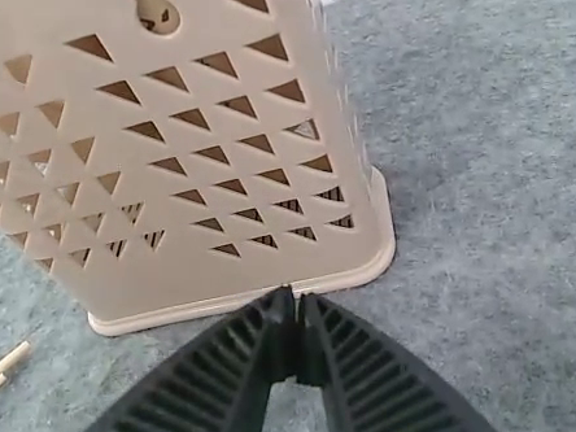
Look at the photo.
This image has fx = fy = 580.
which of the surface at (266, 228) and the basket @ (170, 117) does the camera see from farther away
the surface at (266, 228)
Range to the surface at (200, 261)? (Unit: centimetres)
23.5 cm
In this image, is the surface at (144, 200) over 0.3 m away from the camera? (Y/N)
N
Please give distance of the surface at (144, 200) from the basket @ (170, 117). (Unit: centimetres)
4.0 cm
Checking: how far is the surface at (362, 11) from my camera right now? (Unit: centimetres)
39.3 cm
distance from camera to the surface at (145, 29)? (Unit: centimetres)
16.0 cm
